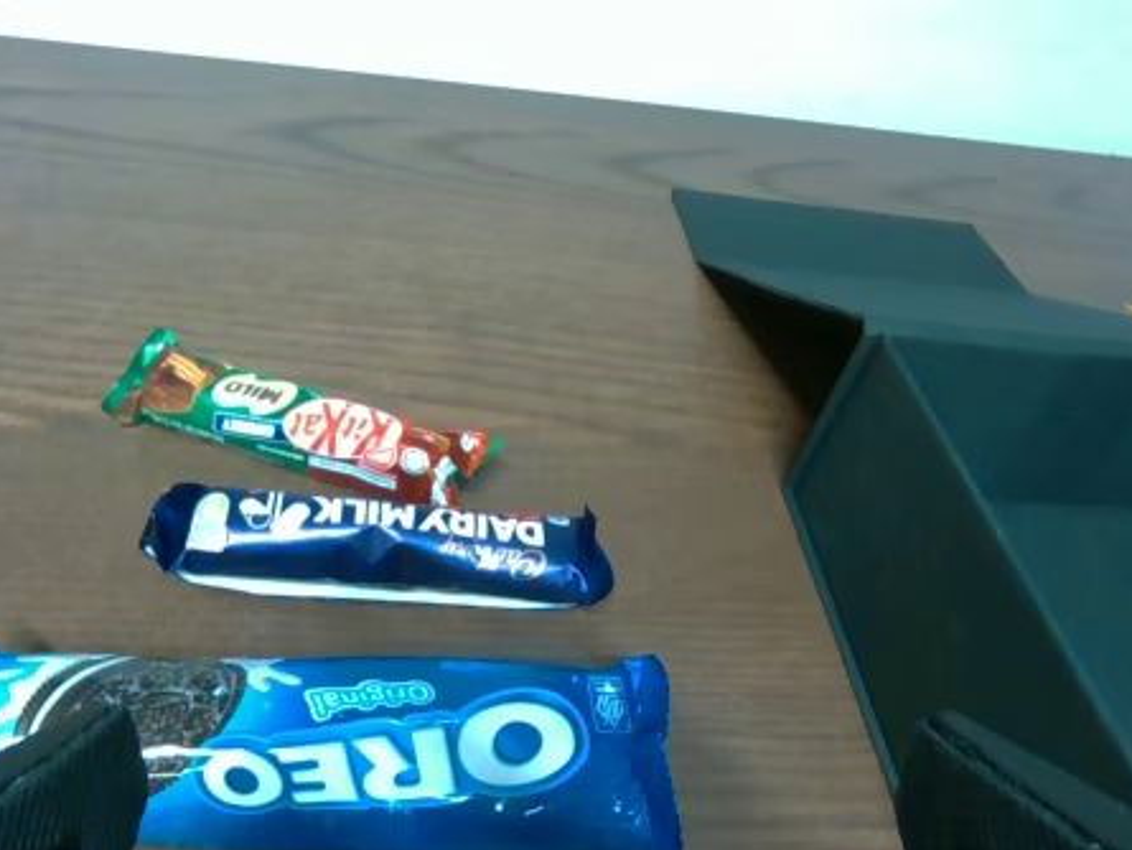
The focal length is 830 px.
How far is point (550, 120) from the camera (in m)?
0.54
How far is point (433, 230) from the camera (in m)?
0.43
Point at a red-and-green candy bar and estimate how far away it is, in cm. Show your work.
Location: (331, 436)
Edge pixels: (127, 369), (463, 478)
Span in the image = sqrt((463 - 127)^2 + (478 - 369)^2) = 353 px
Real span ≈ 13.0 cm
Distance from the camera = focal length * real span / span in the image = 830 * 13.0 / 353 = 30.6 cm
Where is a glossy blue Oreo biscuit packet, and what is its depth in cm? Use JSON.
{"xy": [324, 759], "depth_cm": 18.7}
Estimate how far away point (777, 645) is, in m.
0.28
